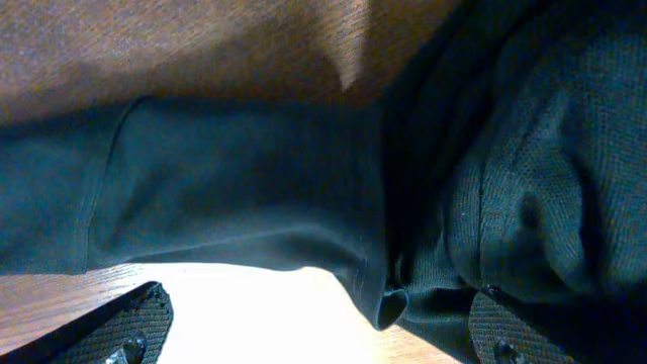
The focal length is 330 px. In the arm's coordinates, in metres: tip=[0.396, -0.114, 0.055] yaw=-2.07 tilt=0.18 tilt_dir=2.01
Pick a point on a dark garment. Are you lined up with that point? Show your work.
Dark garment: pixel (457, 191)
Spot straight below the gripper: (331, 218)
Offset right in the picture: about 0.038 m
Offset up in the picture: about 0.027 m
Picture right, in the arm's axes = (cos(yaw), sin(yaw)) = (cos(-2.07), sin(-2.07)) = (-0.479, -0.878)
Picture up, in the arm's axes = (-sin(yaw), cos(yaw)) = (0.878, -0.479)
Move = offset right * picture right + offset up * picture up = 0.038 * (-0.479, -0.878) + 0.027 * (0.878, -0.479) = (0.006, -0.046) m
Target = tip + move = (0.396, -0.114) + (0.006, -0.046) = (0.402, -0.160) m
Length of the move = sqrt(0.006^2 + (-0.046)^2) = 0.046 m
Lined up (within 0.02 m)? 0.046 >= 0.02, so no
